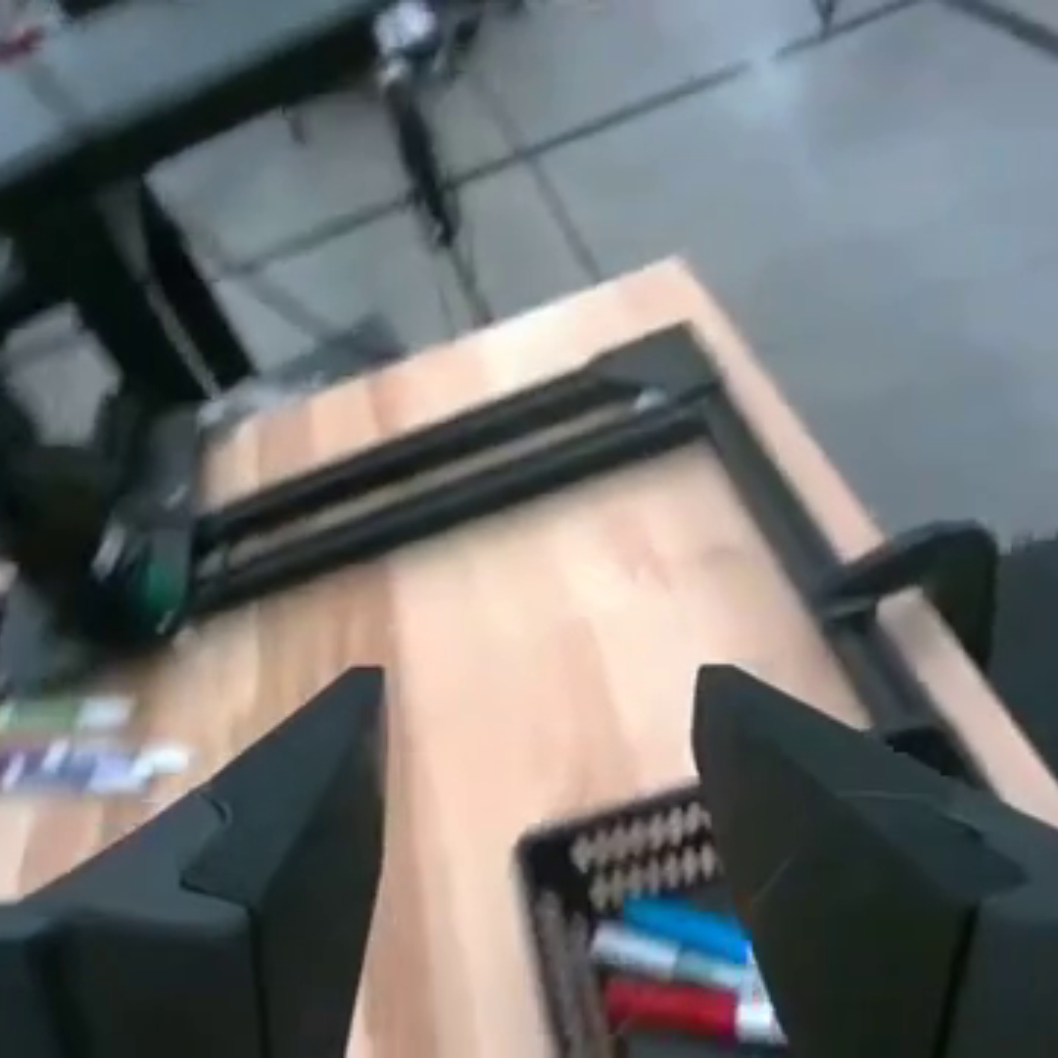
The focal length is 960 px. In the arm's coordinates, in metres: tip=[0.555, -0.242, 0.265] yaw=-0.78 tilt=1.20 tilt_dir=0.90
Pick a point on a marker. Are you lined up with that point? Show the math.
Marker: at (627, 950)
Spot straight below the gripper: below the image
Gap right in the image ≈ -0.019 m
Gap up in the image ≈ 0.082 m
Image right, in the arm's axes = (cos(yaw), sin(yaw)) = (cos(-0.78), sin(-0.78)) = (0.711, -0.703)
Image up, in the arm's axes = (-sin(yaw), cos(yaw)) = (0.703, 0.711)
Move = gap right × image right + gap up × image up = -0.019 × (0.711, -0.703) + 0.082 × (0.703, 0.711) = (0.044, 0.072) m
Target = tip + move = (0.555, -0.242) + (0.044, 0.072) = (0.599, -0.170) m
Length of the move = √(0.044² + 0.072²) = 0.084 m
Lined up (within 0.02 m)? 0.084 ≥ 0.02, so no
